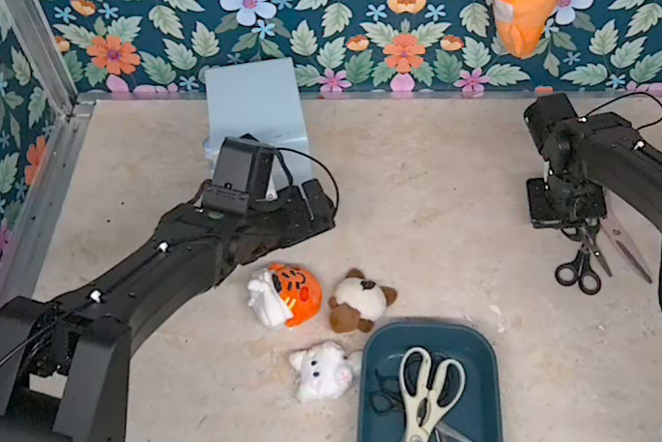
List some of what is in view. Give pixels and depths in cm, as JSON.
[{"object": "white plush toy", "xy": [326, 371], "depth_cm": 87.9}, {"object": "orange tiger plush toy", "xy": [284, 296], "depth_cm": 92.6}, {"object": "brown dog plush toy", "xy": [357, 303], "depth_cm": 94.2}]
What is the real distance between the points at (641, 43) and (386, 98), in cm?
44.0
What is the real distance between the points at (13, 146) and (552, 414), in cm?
89.9
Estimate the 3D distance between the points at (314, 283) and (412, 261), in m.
0.147
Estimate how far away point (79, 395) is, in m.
0.467
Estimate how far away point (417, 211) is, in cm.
107.9
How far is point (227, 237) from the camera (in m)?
0.670
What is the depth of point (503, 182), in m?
1.113
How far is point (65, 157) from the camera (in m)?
1.183
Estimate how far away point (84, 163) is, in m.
1.148
